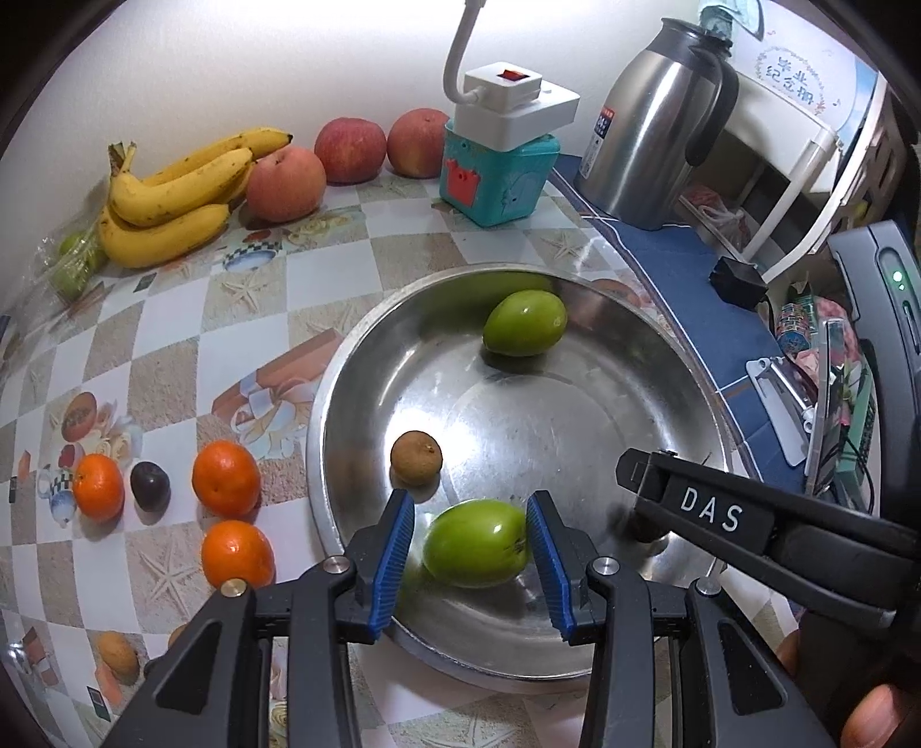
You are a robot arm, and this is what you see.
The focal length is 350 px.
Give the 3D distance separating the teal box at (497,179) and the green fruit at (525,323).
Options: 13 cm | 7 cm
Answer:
13 cm
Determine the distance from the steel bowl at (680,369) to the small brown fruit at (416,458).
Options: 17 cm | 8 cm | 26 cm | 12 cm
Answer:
17 cm
